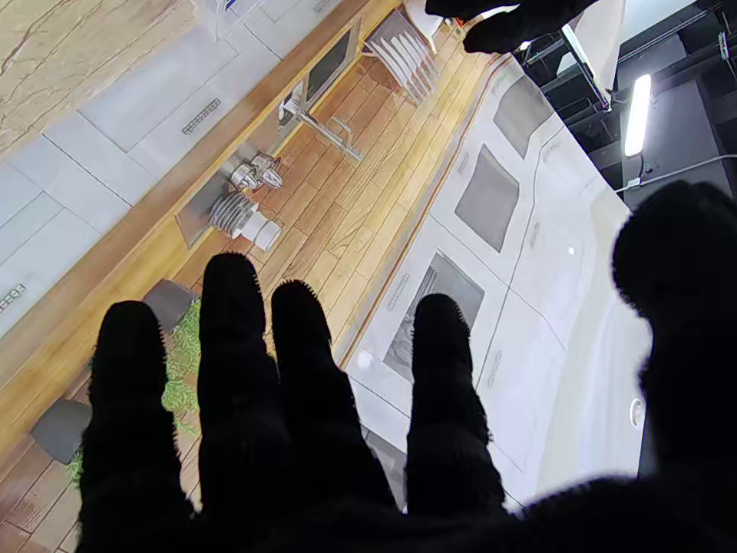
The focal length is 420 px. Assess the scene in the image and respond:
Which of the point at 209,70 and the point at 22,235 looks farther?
the point at 209,70

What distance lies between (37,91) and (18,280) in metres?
0.201

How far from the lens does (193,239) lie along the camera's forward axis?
1.784 feet

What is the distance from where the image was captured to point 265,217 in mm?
612

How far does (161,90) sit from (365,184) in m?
0.344

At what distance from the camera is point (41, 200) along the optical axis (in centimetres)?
43.9

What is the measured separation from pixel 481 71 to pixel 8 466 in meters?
1.112

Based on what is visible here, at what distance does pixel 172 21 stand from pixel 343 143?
329 mm

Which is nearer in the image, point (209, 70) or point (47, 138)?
point (47, 138)

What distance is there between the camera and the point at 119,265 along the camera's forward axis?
1.578ft

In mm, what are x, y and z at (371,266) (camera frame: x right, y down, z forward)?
(3, -17, 696)

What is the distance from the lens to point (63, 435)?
409mm

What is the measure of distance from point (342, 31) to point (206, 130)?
0.381 metres

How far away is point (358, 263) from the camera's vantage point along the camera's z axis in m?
0.682

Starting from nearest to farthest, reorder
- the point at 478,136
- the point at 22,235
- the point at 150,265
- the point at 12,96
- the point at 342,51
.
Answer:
the point at 12,96 → the point at 22,235 → the point at 150,265 → the point at 342,51 → the point at 478,136

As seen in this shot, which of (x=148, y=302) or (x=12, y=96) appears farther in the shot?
(x=148, y=302)

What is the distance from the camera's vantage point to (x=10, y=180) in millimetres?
422

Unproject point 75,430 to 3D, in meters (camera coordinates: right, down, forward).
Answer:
(-0.312, 0.164, 0.417)

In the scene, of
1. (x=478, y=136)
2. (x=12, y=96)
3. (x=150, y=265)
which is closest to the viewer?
(x=12, y=96)

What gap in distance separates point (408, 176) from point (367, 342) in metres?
0.331

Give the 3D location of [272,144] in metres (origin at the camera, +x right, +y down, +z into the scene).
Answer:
(-0.154, -0.210, 0.657)

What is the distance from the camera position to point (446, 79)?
92.7 cm

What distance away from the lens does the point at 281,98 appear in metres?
0.679
